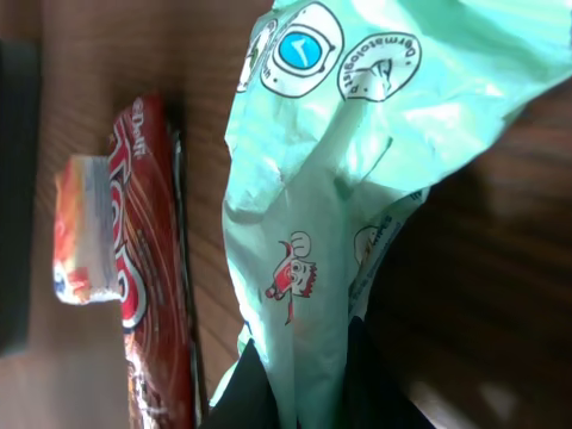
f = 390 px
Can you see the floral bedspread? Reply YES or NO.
NO

Find the mint-green packet. Give the pixel, then the depth in millimeters.
<340, 203>, 78 mm

Give me the range from the camera to the spot at pixel <268, 69>. I need it in millimeters. Reply in plain English.
Roughly 78 mm.

